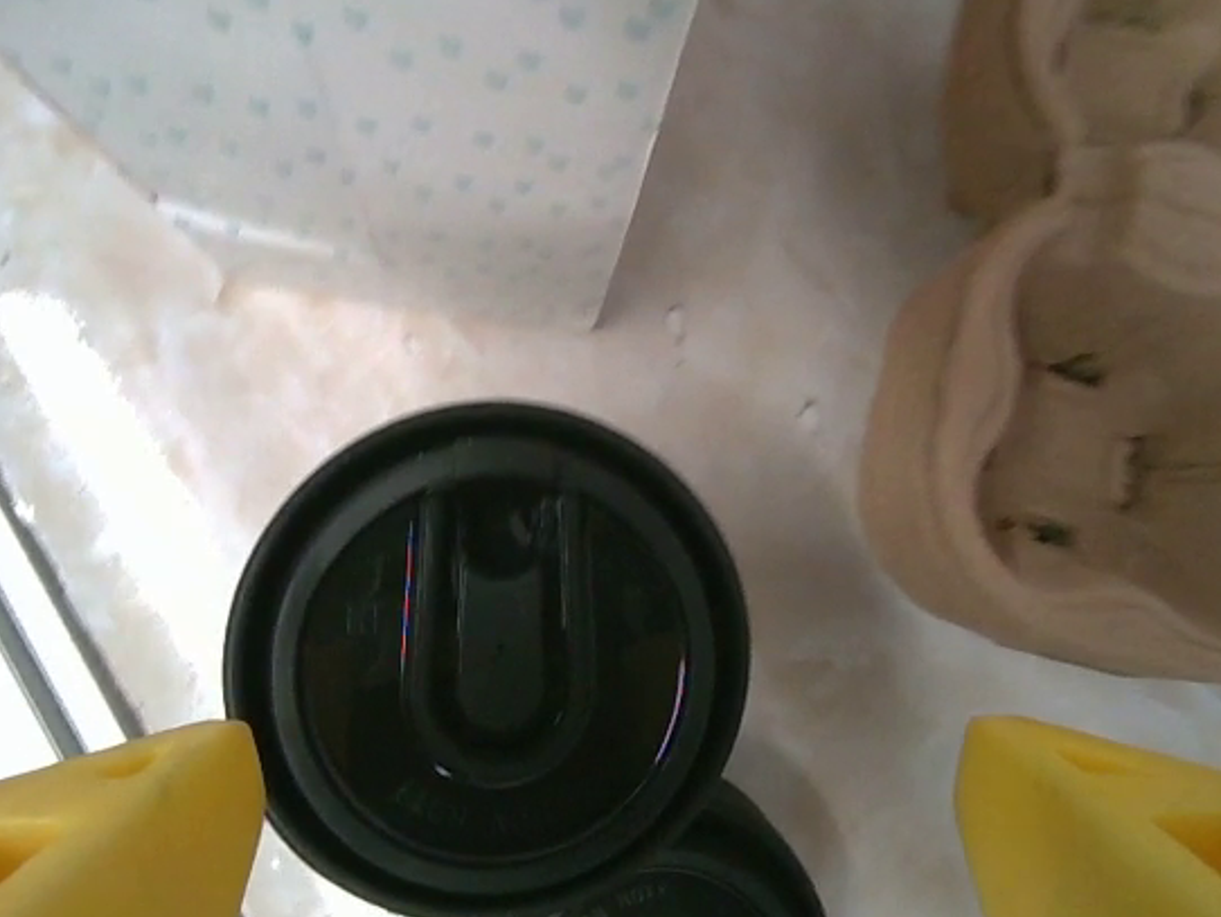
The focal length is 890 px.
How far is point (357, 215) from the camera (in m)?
0.186
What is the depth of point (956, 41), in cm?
24.7
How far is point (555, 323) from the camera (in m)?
0.262
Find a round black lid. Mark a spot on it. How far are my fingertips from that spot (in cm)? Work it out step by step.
Where the fingertips would meet: at (610, 763), depth ≈ 9.3 cm
Round black lid: at (485, 654), depth ≈ 15.1 cm
Ahead = object depth - fingertip depth = 15.1 - 9.3 = 5.8 cm
Right of the fingertips ≈ -2.1 cm
Down from the fingertips ≈ 0.3 cm
Total distance = √(ahead² + right² + down²) = √(5.8² + (-2.1)² + 0.3²) = 6.2 cm
